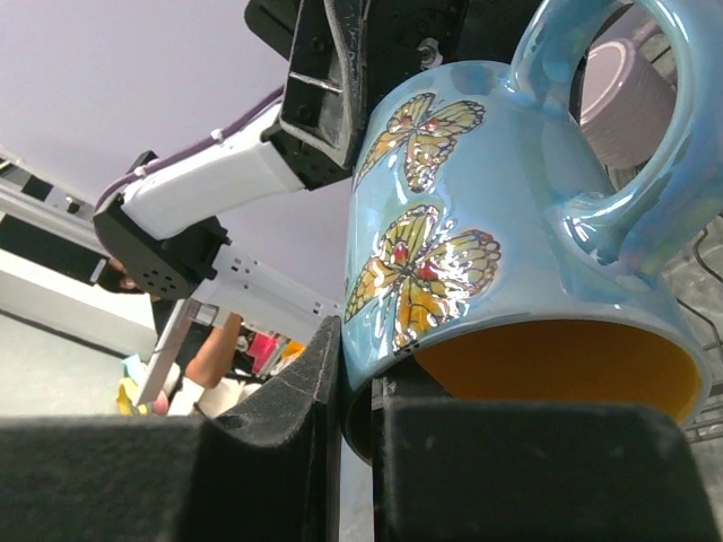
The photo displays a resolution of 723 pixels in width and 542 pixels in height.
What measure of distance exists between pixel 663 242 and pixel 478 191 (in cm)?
3.9

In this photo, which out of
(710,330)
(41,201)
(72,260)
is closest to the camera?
(710,330)

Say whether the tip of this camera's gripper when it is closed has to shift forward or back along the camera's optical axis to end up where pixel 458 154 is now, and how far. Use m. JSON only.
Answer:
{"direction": "back", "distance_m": 0.027}

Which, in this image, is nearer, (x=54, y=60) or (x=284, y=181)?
(x=284, y=181)

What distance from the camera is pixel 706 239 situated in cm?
39.5

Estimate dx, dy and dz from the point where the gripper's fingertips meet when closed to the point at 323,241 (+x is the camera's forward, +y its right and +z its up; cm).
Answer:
(74.4, -6.9, 7.2)

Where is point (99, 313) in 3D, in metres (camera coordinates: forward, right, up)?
(3.505, -1.824, -0.295)

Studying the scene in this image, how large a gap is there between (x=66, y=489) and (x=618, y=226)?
3.61 inches

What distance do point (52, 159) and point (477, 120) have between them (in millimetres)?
916

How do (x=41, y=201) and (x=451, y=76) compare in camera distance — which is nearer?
(x=451, y=76)

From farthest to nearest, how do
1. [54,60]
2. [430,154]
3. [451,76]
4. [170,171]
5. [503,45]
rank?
[54,60], [170,171], [503,45], [451,76], [430,154]

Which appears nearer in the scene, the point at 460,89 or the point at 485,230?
the point at 485,230

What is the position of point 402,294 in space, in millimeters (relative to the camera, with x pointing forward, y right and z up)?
(102, 9, -5)

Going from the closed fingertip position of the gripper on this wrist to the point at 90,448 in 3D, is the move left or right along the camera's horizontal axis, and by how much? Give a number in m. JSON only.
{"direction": "left", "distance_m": 0.020}

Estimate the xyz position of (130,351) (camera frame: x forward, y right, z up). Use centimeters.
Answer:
(347.2, -159.9, -56.0)

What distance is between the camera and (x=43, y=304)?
11.200ft

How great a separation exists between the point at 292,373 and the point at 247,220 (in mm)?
803

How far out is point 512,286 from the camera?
3.58 inches

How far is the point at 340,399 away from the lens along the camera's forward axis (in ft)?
0.28

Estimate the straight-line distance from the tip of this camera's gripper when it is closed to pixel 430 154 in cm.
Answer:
5.6

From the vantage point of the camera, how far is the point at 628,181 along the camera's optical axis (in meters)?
0.50

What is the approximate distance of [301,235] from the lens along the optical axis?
88.8 cm

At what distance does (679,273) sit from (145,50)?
74.3 centimetres

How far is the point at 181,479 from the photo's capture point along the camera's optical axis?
3.2 cm

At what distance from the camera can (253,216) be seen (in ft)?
2.84

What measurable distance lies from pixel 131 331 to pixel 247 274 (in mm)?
3313

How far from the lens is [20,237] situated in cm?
92.4
